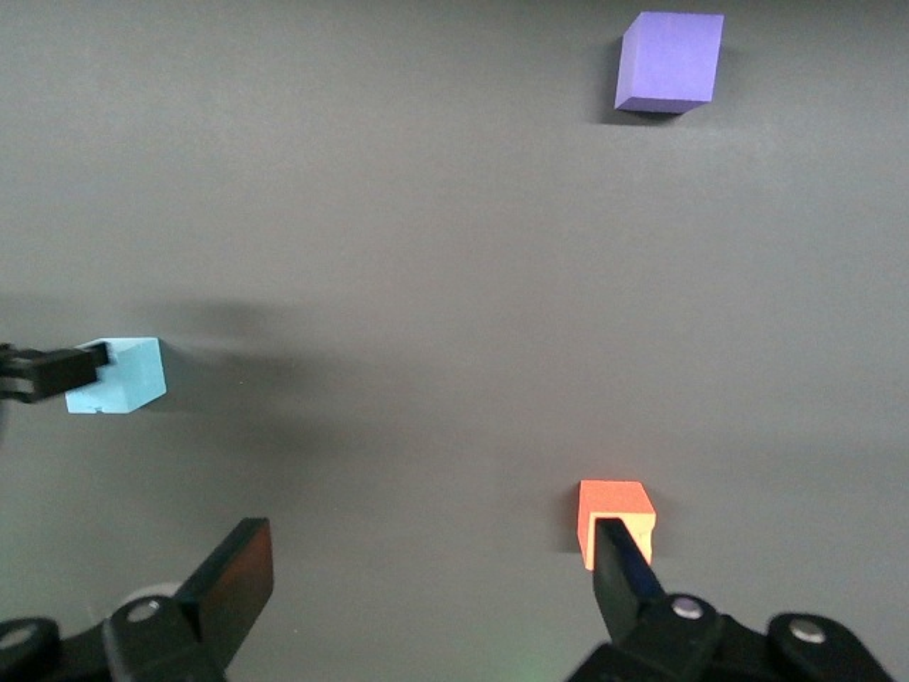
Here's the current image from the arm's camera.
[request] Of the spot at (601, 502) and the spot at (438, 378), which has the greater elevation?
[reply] the spot at (601, 502)
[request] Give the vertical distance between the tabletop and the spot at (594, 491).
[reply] 1.7 centimetres
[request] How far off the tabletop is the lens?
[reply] 52.1 centimetres
